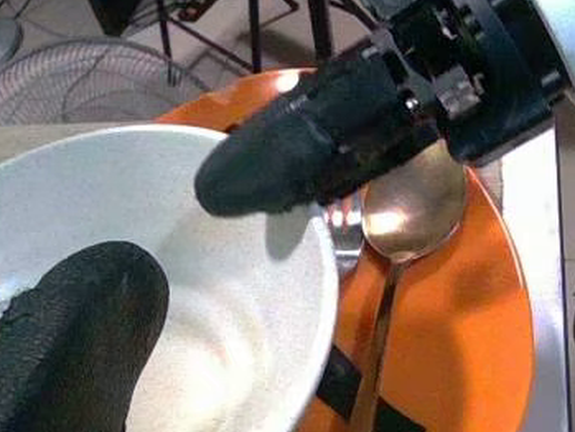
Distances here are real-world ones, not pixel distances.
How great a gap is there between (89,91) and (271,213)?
734mm

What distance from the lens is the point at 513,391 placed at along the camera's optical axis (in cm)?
20.3

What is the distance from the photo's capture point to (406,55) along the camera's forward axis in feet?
0.54

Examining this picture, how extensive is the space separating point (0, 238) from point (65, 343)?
0.18m

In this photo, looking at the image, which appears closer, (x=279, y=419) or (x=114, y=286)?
(x=114, y=286)

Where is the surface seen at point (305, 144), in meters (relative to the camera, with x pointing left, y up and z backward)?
(-0.005, 0.019, -0.178)

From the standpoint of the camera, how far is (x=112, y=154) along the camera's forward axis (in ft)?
0.76

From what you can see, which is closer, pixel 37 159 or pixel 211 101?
pixel 37 159

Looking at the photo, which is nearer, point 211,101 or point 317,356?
point 317,356

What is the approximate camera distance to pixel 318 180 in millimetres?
185

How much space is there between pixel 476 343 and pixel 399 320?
29mm

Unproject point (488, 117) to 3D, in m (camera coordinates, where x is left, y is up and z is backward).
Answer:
(-0.049, 0.024, -0.163)

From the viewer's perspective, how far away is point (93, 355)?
0.253 feet

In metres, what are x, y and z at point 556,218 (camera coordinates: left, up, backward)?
(-0.106, -0.001, -0.262)

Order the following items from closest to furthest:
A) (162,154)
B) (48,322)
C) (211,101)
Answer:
(48,322)
(162,154)
(211,101)

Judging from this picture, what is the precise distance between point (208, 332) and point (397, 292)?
0.07 m

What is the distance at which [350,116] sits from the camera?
17.2cm

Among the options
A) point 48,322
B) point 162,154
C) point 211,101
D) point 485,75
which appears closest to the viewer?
point 48,322

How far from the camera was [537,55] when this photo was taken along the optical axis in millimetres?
155

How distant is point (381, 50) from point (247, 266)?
3.39 inches

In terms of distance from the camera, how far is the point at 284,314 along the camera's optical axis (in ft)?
0.67

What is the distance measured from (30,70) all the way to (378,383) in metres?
0.74

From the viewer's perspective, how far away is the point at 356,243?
0.839 ft
